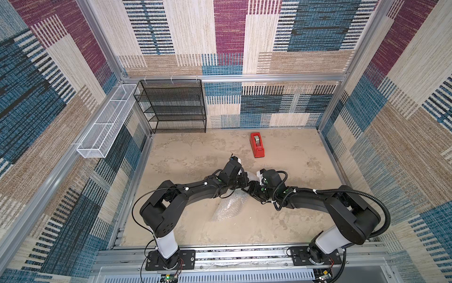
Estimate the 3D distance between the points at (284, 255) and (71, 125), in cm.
98.7
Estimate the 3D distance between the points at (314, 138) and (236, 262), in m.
0.874
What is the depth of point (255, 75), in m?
0.964
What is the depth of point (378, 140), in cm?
78.2
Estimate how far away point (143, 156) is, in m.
1.158
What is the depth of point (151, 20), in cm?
75.6
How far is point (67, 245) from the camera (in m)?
0.630
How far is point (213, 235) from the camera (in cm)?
81.7
